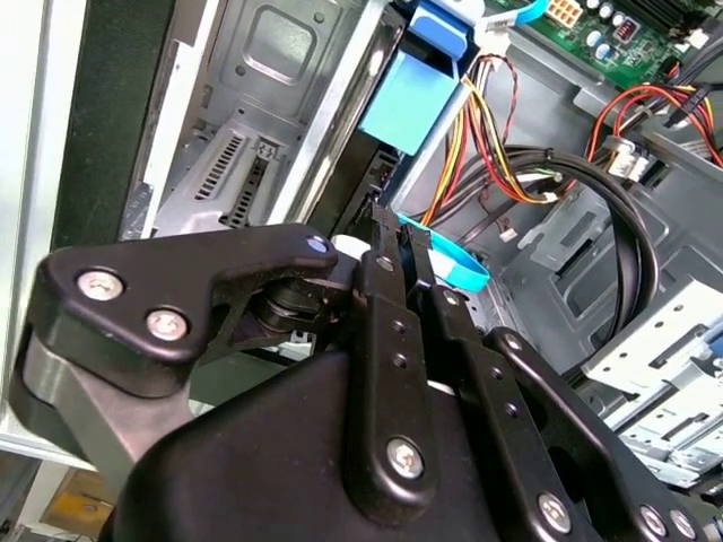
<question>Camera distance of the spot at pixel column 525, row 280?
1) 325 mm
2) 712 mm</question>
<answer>1</answer>
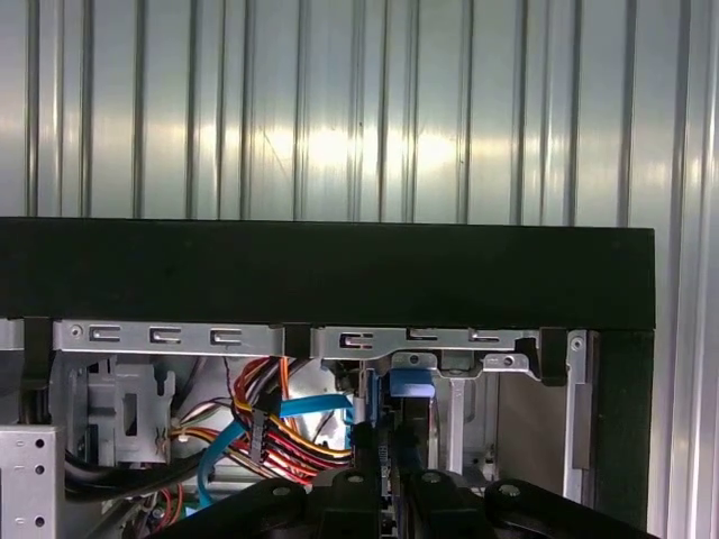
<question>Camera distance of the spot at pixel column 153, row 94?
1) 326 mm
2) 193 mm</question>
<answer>1</answer>
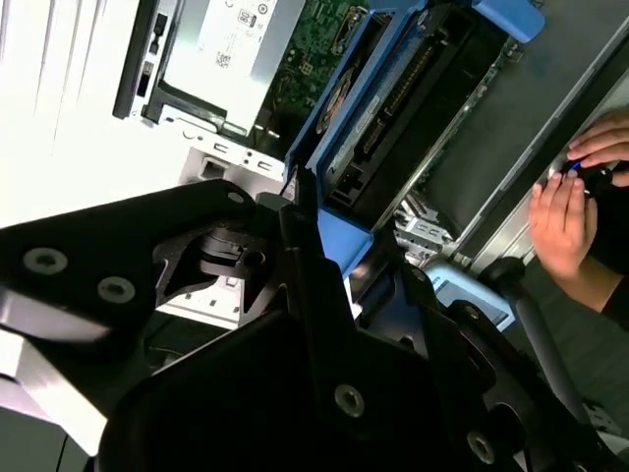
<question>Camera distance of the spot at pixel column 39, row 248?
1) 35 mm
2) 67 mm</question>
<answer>2</answer>
